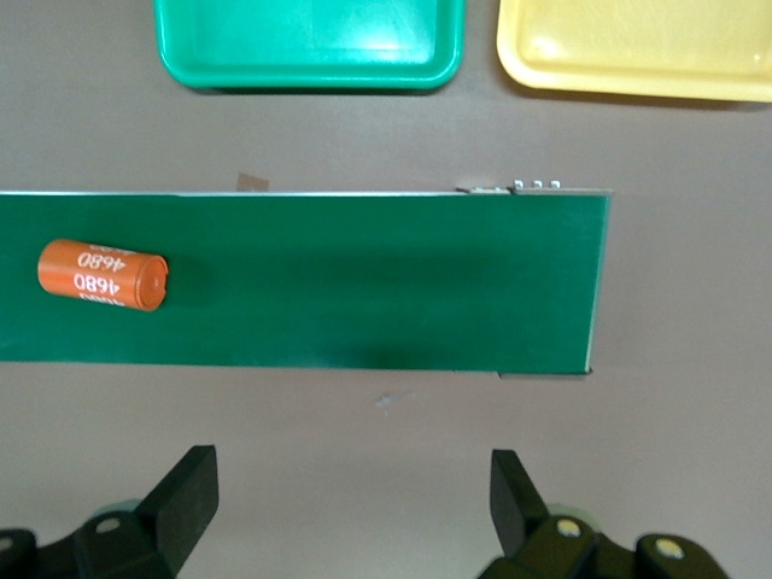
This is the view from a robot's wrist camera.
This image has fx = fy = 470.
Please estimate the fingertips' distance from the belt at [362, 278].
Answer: Roughly 0.230 metres.
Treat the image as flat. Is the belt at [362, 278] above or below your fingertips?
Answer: Above.
